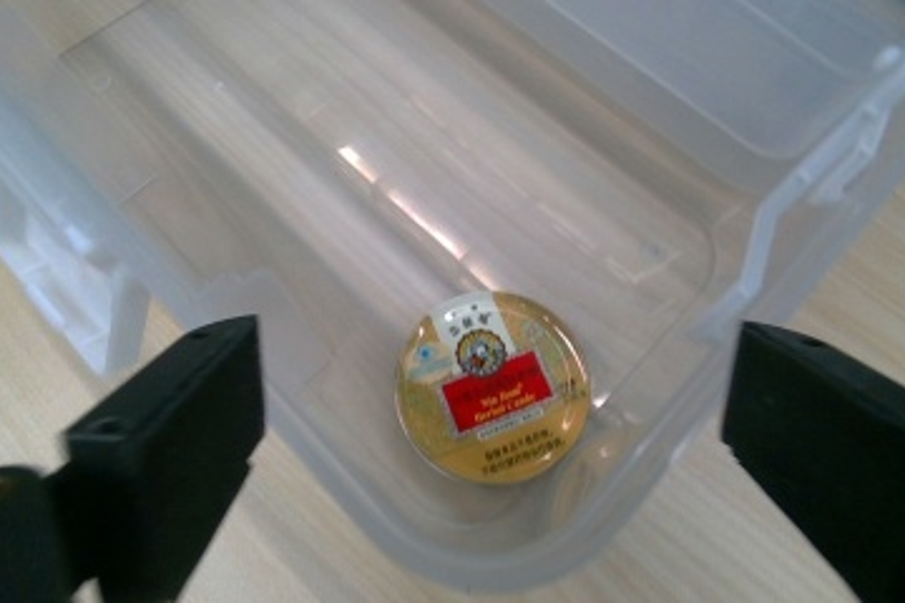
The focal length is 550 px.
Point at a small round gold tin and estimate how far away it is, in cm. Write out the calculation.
Pixel: (491, 385)
Endpoints: (398, 388), (589, 388)
Size in the image = 589 - 398 = 191 px
Physical size ~ 6.9 cm
Distance from the camera = focal length * physical size / size in the image = 550 * 6.9 / 191 = 19.9 cm
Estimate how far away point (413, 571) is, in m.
0.199
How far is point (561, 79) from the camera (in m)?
0.277
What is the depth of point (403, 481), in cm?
20.9
